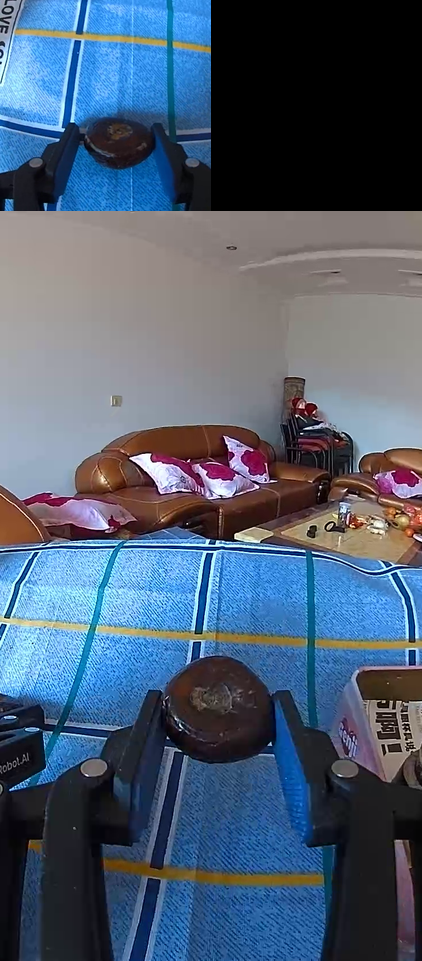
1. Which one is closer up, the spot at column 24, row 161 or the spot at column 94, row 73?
The spot at column 24, row 161.
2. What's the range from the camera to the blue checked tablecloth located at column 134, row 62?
Approx. 0.142 m.
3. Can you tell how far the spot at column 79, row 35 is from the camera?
Approx. 0.143 m.
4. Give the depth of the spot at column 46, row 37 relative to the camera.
Approx. 0.142 m.
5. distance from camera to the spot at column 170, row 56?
Approx. 0.143 m.
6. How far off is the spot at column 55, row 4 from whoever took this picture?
Approx. 0.143 m.
